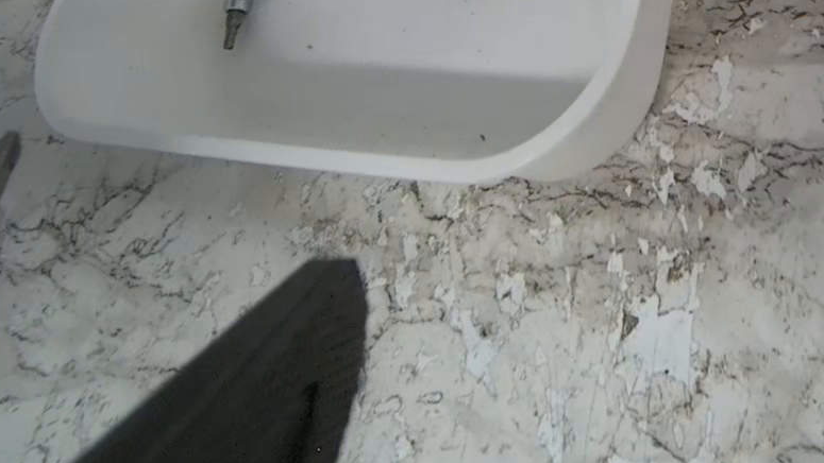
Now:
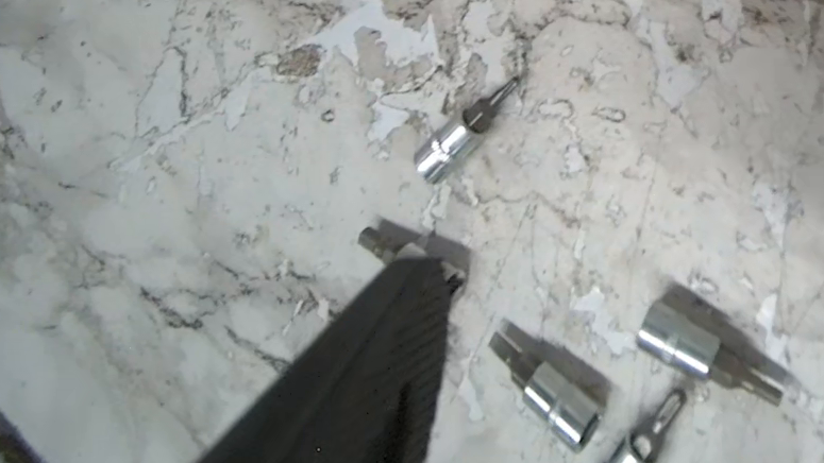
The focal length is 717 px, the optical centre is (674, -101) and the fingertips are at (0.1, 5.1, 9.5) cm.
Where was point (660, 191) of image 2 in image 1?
[470, 454]
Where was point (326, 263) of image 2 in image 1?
out of view
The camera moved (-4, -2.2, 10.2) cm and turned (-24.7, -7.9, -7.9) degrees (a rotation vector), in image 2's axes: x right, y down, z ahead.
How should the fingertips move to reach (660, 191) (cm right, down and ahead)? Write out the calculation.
In image 1: (470, 454)
Lens distortion: small, but non-square pixels can throw off triangulation
Depth ~ 17.6 cm
Right of the camera ~ -0.4 cm
Down from the camera ~ 6.7 cm
From the fingertips = (right, down, depth) - fingertips = (-0.4, 6.7, 17.6) - (0.1, 5.1, 9.5) = (-0.5, 1.6, 8.1) cm
Between the fingers? no
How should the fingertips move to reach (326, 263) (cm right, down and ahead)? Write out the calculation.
In image 1: out of view, so can't triangulate
Depth ~ 20.9 cm
Right of the camera ~ -10.2 cm
Down from the camera ~ 10.0 cm
From the fingertips = (right, down, depth) - fingertips = (-10.2, 10.0, 20.9) - (0.1, 5.1, 9.5) = (-10.3, 4.9, 11.4) cm
Between the fingers? no
